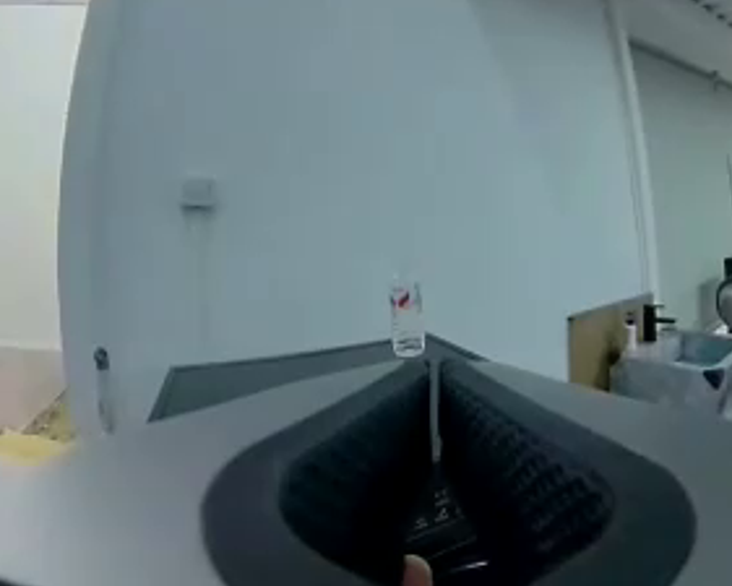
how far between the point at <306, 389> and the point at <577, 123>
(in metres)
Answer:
About 1.894 m apart.
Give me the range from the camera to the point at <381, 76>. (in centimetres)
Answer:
Approximately 120.3 cm.
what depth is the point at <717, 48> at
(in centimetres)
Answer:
I'd say 197.3 cm.
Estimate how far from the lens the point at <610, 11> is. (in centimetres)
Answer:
The camera is 154.8 cm from the point at <610, 11>.
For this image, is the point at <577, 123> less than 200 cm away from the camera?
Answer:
yes
